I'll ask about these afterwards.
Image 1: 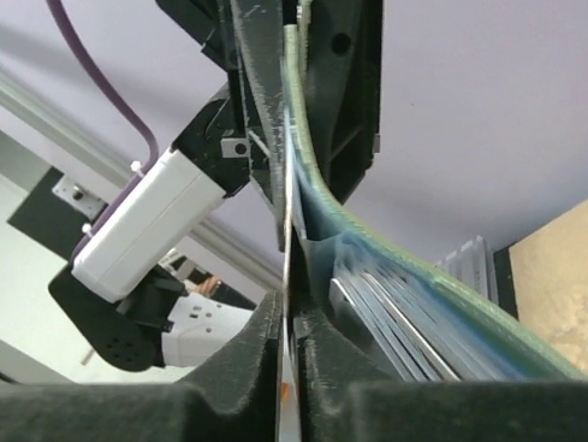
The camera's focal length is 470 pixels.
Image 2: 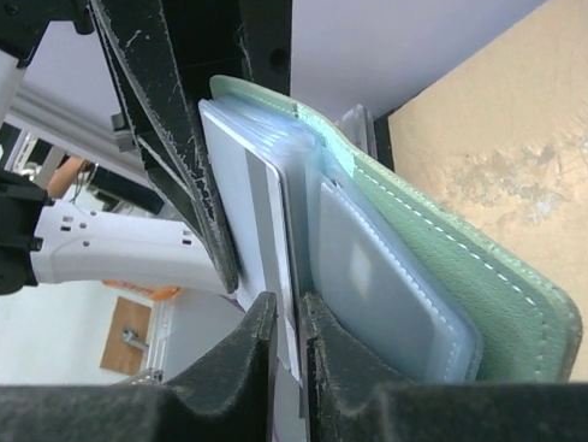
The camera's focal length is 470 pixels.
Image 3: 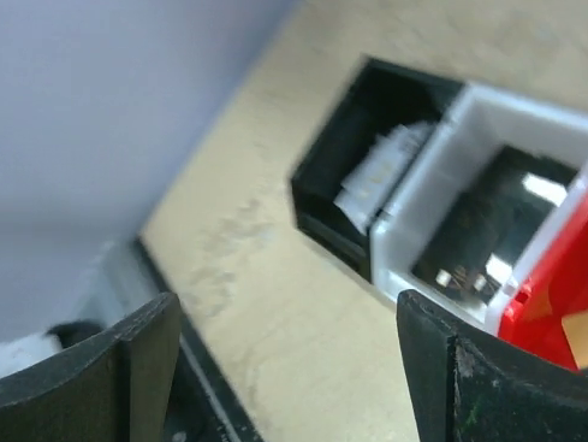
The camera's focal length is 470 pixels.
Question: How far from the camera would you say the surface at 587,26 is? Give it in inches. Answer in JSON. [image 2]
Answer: {"estimate_in": 18.0}

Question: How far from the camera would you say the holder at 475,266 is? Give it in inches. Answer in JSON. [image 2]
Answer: {"estimate_in": 3.3}

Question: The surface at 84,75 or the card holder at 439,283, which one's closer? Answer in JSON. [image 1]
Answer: {"estimate": "card holder at 439,283"}

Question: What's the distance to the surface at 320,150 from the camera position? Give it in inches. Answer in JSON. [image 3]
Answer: {"estimate_in": 18.3}

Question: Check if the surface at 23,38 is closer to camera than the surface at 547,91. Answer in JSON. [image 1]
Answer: {"estimate": false}

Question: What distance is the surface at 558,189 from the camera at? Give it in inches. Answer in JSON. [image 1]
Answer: {"estimate_in": 24.2}

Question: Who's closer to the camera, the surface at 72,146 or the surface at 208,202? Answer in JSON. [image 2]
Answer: {"estimate": "surface at 208,202"}

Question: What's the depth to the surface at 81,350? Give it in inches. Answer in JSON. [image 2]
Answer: {"estimate_in": 103.9}

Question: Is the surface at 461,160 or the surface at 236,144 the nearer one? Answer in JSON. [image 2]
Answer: {"estimate": "surface at 236,144"}

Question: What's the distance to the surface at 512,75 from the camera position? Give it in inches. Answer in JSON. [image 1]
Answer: {"estimate_in": 21.6}

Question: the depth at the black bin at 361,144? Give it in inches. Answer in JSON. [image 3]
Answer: {"estimate_in": 19.1}

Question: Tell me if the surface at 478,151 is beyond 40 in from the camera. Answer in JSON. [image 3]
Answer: {"estimate": false}

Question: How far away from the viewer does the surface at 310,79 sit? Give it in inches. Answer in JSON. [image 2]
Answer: {"estimate_in": 25.9}

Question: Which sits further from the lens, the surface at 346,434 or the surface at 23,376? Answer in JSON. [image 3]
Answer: {"estimate": "surface at 346,434"}

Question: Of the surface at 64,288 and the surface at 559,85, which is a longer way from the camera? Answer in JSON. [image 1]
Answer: {"estimate": "surface at 559,85"}

